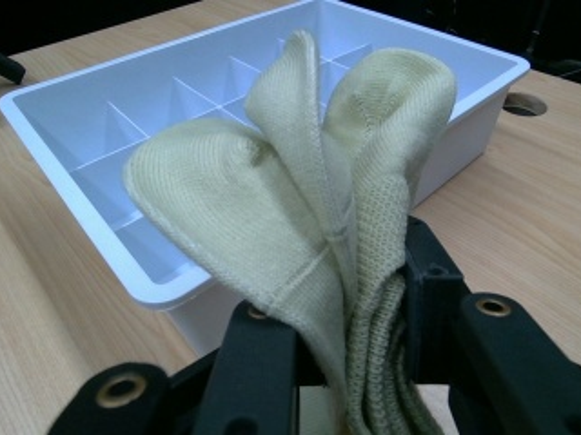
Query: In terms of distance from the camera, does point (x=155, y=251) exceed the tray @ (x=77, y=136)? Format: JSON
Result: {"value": false}
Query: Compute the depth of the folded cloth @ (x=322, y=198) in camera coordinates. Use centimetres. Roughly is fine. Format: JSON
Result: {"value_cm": 7}
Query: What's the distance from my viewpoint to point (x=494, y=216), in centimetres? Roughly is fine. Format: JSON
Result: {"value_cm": 28}
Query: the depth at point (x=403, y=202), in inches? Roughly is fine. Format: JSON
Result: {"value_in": 3}
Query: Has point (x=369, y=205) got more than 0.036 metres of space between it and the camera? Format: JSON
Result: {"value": true}
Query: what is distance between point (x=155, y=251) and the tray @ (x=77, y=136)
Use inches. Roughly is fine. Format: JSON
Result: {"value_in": 6}
